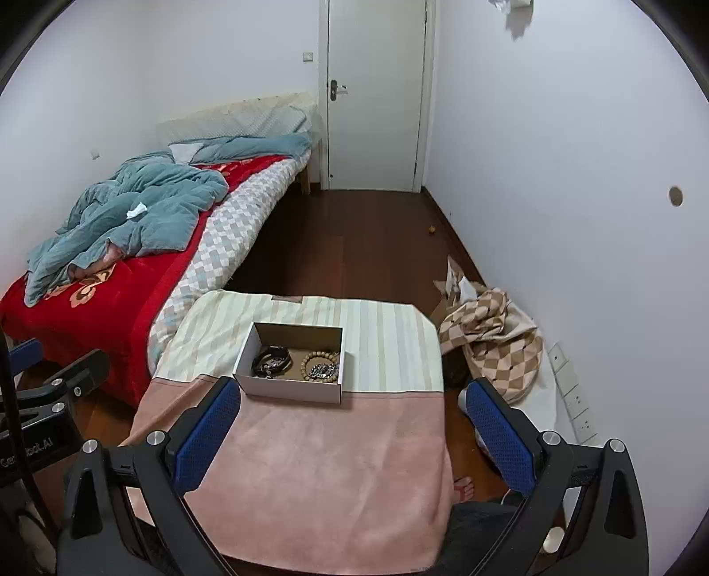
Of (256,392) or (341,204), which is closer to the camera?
(256,392)

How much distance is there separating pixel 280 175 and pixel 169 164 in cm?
61.8

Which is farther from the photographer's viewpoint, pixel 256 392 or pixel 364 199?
pixel 364 199

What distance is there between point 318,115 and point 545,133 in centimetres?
178.4

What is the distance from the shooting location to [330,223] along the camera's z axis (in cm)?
187.5

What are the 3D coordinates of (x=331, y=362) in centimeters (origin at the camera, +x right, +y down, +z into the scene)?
(-4.1, 11.7, 51.2)

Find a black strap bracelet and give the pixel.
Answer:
[271, 357]

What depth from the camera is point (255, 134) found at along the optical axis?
1849 millimetres

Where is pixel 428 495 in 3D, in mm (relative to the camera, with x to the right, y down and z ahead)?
(116, 298, 329)

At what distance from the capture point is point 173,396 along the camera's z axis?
0.424 m

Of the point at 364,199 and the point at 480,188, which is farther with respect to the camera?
the point at 364,199

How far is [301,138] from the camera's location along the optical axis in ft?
5.686

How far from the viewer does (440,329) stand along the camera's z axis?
0.901 meters

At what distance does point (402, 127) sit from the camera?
1968 millimetres

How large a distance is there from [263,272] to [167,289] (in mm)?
872

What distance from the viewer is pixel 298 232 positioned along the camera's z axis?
1.771 meters

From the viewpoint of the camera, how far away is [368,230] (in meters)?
1.818

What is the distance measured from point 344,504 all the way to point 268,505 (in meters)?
0.115

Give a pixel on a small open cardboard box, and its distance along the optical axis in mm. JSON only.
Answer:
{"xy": [288, 390], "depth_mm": 425}

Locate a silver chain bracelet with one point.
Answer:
[325,370]
